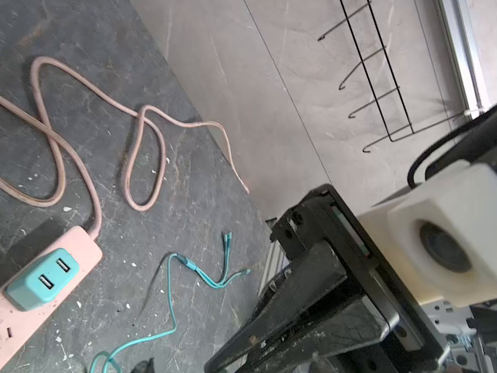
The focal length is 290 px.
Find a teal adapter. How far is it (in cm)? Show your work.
Location: (34, 289)
Opposite edges: (30, 266), (56, 295)
Span in pixels = √((56 − 30)² + (295 − 266)²) = 39 px
Real span ≈ 2.9 cm
Distance = focal length × real span / span in pixels = 290 × 2.9 / 39 = 21.6 cm
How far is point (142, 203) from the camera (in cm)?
43.0
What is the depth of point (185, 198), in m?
0.516
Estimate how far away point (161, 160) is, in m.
0.491
